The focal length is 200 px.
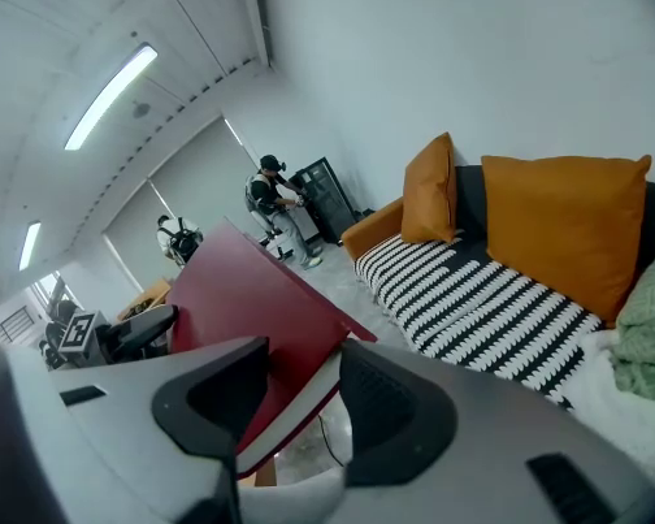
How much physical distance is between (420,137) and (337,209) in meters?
1.302

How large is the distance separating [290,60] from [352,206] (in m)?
2.059

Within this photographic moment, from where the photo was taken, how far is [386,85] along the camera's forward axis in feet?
3.069

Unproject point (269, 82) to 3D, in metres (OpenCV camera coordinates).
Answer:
(-0.754, -2.473, 2.012)

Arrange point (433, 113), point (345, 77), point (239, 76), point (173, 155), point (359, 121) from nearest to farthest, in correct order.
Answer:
point (433, 113), point (345, 77), point (359, 121), point (239, 76), point (173, 155)

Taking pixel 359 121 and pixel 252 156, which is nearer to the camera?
pixel 359 121

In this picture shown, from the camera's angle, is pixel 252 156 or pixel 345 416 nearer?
pixel 345 416

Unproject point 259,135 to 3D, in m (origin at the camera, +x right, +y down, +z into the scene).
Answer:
(-0.947, -1.784, 2.354)

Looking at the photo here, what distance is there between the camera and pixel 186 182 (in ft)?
8.131

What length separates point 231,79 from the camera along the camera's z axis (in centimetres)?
186.4

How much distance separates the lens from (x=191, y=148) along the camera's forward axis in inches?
89.66

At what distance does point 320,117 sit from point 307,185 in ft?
3.128

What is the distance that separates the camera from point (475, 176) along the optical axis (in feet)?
2.288

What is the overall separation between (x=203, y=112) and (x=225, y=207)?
1470 millimetres

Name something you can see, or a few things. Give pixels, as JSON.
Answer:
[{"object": "red cover", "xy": [251, 303]}]

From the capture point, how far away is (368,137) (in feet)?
5.101

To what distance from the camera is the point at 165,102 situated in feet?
4.884

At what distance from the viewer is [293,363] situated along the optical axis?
0.099m
